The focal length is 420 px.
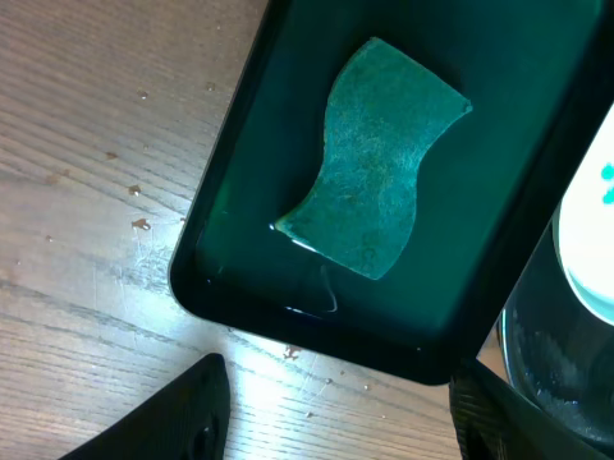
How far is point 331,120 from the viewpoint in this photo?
22.2 centimetres

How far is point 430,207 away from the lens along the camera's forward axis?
26.1 centimetres

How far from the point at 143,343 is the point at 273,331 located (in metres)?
0.090

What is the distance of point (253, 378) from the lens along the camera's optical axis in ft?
0.936

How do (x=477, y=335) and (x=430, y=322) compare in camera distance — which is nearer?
(x=477, y=335)

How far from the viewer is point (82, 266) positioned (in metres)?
0.255

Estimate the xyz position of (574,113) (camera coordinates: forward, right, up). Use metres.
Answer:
(0.239, 0.163, 0.071)

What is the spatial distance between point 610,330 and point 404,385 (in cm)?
16.5

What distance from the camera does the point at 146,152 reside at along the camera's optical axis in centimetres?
24.1

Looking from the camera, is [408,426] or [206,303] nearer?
[206,303]

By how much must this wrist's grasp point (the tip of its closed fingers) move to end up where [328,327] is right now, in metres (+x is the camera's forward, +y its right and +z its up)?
(0.175, 0.007, -0.030)

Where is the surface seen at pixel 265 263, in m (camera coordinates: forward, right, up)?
(0.261, -0.025, -0.021)

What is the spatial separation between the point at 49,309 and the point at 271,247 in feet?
0.452

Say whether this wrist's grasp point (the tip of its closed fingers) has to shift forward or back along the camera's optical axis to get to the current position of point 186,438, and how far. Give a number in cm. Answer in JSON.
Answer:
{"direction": "back", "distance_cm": 2.1}

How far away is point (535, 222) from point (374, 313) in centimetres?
11.7

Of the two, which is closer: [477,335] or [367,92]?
[367,92]

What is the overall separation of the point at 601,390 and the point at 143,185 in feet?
1.215

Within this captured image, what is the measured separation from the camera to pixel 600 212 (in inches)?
10.57

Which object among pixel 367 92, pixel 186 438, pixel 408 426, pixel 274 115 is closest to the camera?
pixel 186 438

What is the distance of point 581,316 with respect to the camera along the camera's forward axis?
0.956ft

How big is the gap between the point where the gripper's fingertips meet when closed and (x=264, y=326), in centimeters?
15.1

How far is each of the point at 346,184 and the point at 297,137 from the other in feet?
0.138

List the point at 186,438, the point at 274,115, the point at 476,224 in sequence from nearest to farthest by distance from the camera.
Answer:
the point at 186,438 → the point at 274,115 → the point at 476,224

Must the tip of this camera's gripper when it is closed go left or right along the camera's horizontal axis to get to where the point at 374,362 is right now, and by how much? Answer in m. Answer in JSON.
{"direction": "right", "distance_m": 0.034}

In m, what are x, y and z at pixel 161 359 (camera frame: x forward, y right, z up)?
(0.276, -0.093, -0.084)

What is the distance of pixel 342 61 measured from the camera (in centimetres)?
23.4

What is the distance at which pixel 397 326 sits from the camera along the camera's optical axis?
28.1 cm
